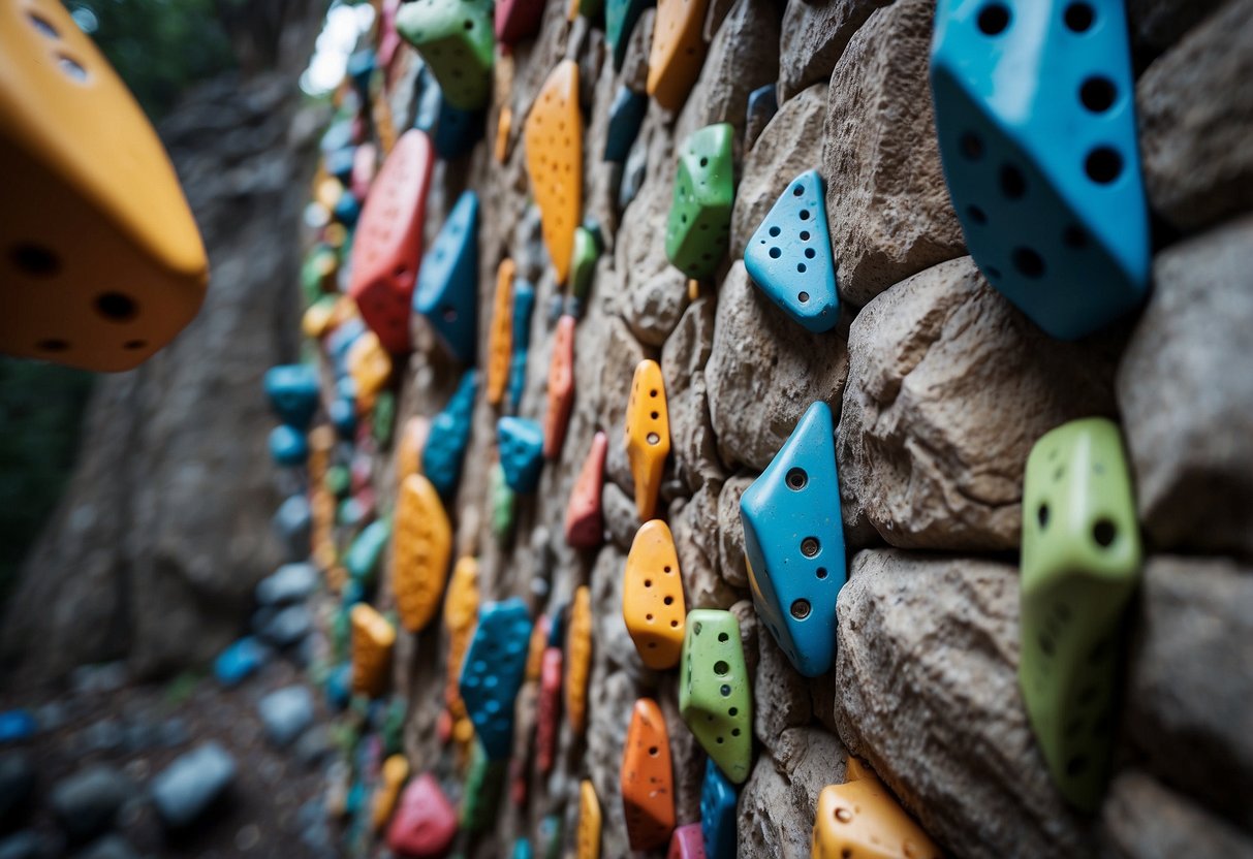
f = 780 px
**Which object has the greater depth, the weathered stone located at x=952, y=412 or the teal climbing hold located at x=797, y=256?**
teal climbing hold

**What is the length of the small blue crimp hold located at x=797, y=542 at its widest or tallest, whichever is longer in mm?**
186

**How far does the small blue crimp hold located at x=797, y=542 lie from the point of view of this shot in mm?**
544

